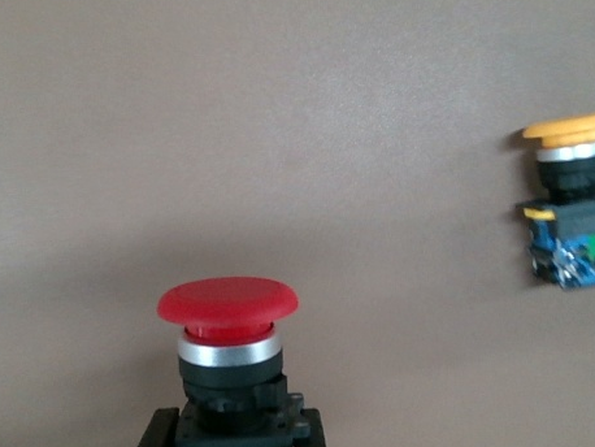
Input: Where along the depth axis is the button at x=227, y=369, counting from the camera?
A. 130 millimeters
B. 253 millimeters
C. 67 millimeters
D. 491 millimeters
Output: A. 130 millimeters
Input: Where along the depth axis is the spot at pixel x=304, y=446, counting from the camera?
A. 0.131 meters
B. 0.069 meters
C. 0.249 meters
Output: A. 0.131 meters
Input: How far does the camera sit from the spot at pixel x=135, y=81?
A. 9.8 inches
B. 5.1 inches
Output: A. 9.8 inches
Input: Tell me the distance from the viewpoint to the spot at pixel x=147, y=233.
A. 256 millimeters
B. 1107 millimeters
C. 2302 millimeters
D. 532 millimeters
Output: A. 256 millimeters
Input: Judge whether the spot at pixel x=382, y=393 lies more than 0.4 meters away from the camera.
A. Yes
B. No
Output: B. No
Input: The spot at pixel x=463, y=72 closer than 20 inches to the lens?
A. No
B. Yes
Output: B. Yes
